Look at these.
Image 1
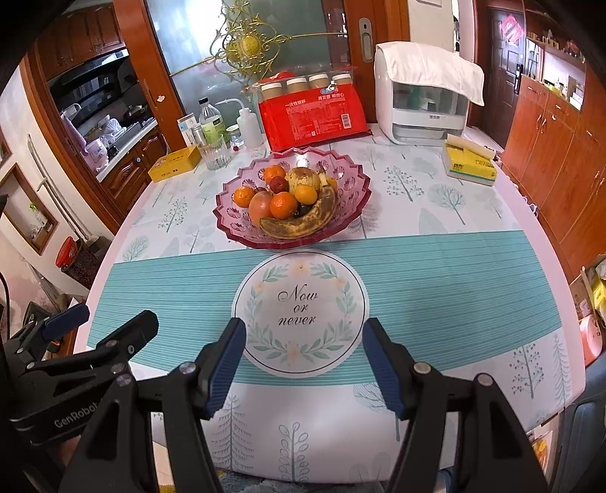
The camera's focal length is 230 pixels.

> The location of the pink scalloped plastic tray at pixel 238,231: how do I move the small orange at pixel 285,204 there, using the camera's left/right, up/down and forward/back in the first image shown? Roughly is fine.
Left 77 mm / down 40 mm / forward 15 mm
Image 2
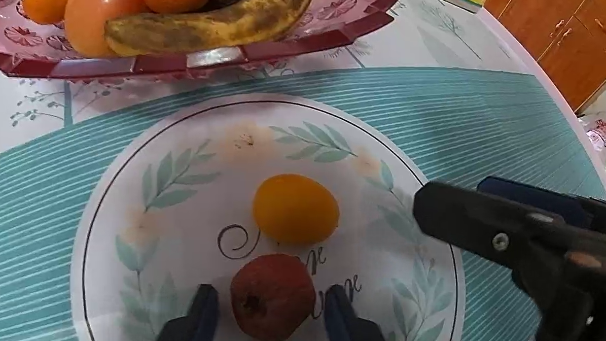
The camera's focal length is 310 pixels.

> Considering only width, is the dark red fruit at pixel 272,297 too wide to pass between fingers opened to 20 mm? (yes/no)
Yes
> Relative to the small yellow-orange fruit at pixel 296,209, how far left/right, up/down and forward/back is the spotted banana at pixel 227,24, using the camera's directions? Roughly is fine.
Left 31 mm / up 95 mm / forward 14 mm
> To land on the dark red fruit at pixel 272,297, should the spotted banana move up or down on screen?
Down
